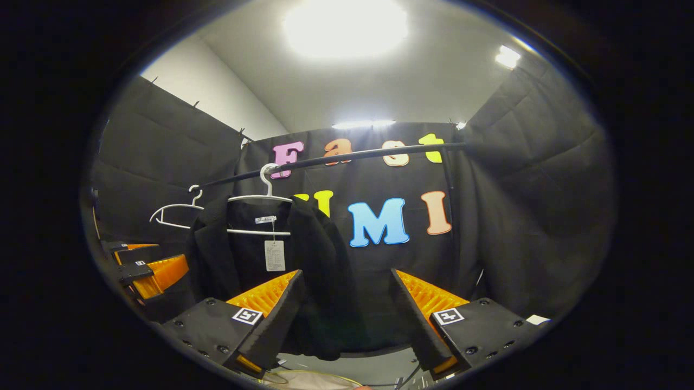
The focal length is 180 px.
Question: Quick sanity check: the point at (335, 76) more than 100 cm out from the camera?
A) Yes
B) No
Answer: A

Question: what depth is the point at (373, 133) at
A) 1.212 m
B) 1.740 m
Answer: A

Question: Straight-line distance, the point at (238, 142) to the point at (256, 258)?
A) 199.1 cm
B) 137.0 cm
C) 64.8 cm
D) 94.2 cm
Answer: B

